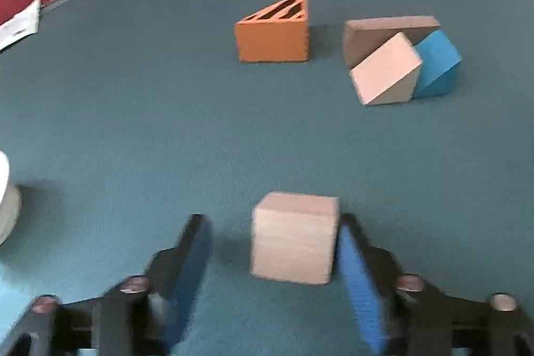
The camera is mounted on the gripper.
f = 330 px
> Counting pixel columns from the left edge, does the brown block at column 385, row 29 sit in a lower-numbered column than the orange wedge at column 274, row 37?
No.
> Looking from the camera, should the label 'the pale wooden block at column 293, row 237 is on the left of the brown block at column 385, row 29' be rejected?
No.
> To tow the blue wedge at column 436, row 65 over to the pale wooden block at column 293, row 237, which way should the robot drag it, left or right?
Left.
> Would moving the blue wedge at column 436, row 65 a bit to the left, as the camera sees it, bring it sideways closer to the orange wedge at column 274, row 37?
Yes.
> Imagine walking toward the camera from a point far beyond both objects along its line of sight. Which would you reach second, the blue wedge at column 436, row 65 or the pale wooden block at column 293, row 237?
The pale wooden block.
